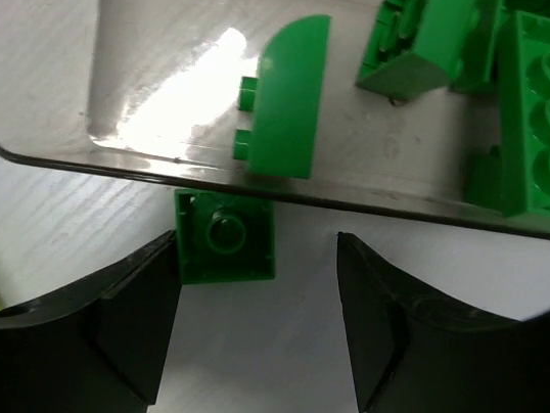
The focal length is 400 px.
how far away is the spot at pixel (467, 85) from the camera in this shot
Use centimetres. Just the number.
13.8
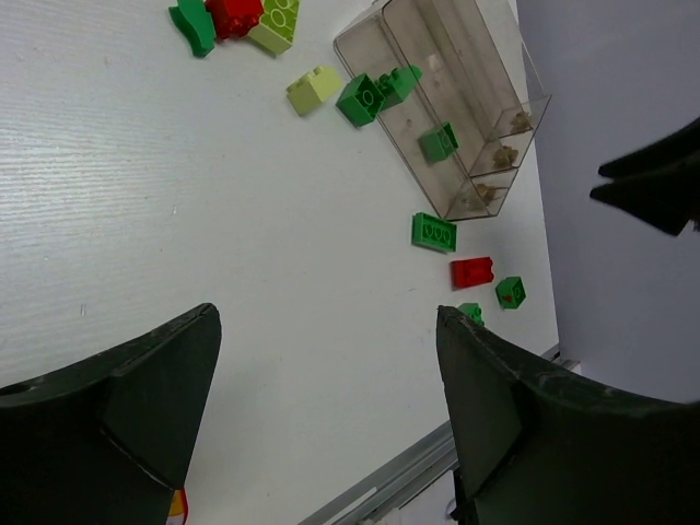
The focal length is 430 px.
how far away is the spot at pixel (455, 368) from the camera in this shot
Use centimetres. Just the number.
12.2
